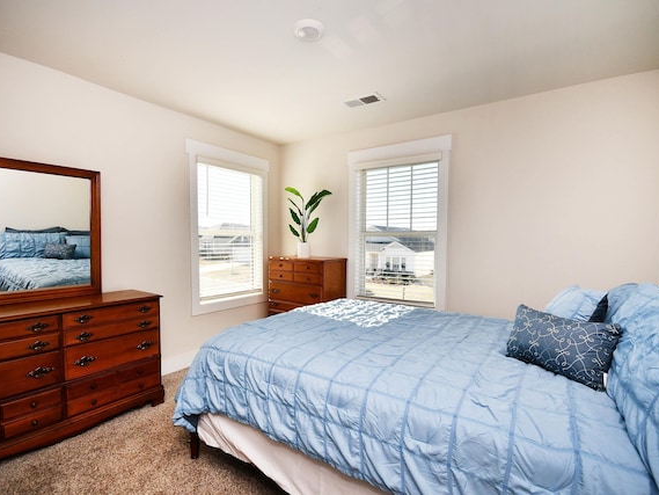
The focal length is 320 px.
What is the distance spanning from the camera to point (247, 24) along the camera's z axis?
1911mm

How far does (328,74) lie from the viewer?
2.50m

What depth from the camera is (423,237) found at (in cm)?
353

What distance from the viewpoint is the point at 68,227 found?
2487mm

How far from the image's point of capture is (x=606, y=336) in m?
1.30

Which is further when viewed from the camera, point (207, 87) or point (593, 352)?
point (207, 87)

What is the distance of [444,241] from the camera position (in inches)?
131

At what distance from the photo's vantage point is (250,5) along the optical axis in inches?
68.8

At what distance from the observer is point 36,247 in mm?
2328

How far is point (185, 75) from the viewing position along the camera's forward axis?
250 cm

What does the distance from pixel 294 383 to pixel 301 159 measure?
3.37m

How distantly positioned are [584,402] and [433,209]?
8.22 feet

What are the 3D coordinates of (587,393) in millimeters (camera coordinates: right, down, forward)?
(940, 533, 1191)

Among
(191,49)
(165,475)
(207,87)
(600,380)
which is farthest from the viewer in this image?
(207,87)

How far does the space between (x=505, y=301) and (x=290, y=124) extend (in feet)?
9.51

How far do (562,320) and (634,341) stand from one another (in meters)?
0.31

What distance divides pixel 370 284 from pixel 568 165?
2.22 m

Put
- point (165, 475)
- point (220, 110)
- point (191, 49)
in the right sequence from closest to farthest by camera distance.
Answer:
1. point (165, 475)
2. point (191, 49)
3. point (220, 110)

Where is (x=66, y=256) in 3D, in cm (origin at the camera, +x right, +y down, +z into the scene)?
(-208, 7, 248)

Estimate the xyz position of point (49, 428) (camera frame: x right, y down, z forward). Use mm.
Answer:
(-1783, 1149, 1991)

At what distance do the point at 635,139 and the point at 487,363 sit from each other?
2408 millimetres

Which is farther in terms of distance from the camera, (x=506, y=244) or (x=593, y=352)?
(x=506, y=244)
